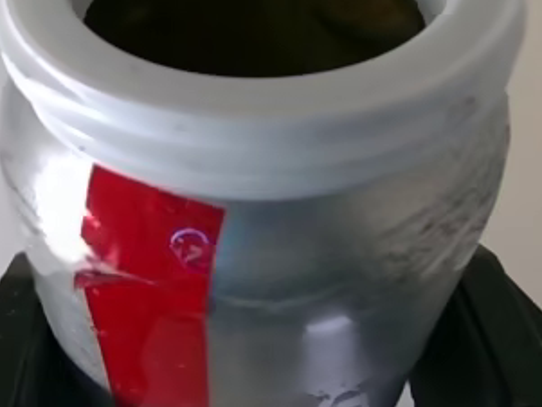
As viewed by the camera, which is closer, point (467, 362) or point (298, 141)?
point (298, 141)

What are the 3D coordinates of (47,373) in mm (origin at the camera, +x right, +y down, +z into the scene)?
(-28, 21, 86)

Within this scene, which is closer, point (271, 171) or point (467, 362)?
point (271, 171)

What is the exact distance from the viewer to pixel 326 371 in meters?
0.078

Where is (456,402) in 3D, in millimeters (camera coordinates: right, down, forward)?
(23, 25, 93)

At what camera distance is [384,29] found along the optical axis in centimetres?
8.6

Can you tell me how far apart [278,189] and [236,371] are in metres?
0.025

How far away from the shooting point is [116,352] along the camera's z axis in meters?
0.077

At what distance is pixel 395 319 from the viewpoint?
7.7 cm

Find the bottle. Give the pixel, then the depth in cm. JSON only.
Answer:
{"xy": [251, 251], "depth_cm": 6.4}

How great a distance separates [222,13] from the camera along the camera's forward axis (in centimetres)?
9.0

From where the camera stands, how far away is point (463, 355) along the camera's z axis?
0.091 m

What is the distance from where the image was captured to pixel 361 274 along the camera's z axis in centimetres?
6.8

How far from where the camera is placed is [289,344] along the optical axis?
73 mm

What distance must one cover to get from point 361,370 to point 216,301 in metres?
0.022
